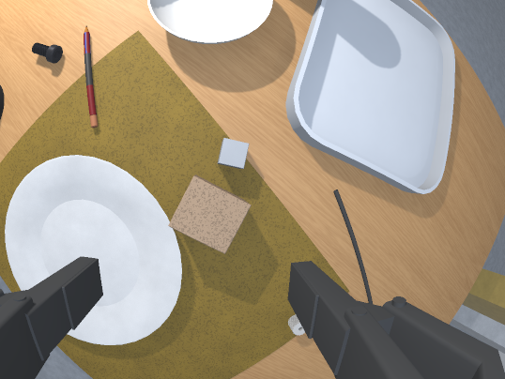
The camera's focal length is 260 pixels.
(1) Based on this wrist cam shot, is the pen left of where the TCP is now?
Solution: yes
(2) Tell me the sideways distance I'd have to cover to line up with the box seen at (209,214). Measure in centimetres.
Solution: right: 0.5
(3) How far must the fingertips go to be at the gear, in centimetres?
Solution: 25.2
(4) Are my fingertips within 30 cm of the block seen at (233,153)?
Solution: yes
